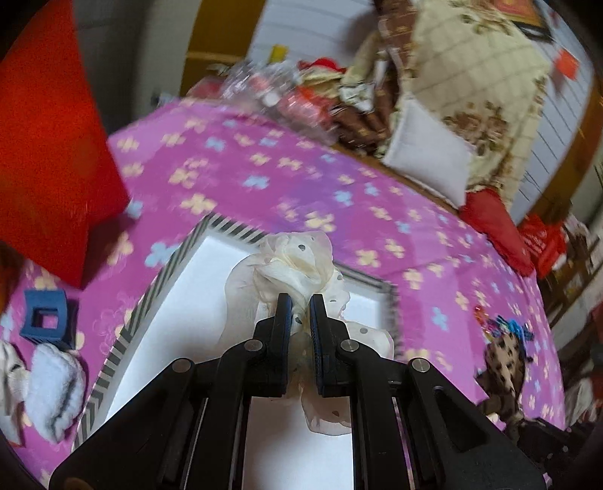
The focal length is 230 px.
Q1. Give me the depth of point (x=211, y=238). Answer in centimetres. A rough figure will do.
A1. roughly 24 centimeters

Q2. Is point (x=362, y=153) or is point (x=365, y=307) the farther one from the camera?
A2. point (x=362, y=153)

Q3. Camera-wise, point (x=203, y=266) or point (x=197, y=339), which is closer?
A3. point (x=197, y=339)

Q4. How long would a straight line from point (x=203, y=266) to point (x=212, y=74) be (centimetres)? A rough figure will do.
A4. roughly 79 centimeters

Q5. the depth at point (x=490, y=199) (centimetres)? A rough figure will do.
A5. roughly 71 centimeters

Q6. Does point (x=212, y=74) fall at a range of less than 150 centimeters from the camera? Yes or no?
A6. yes

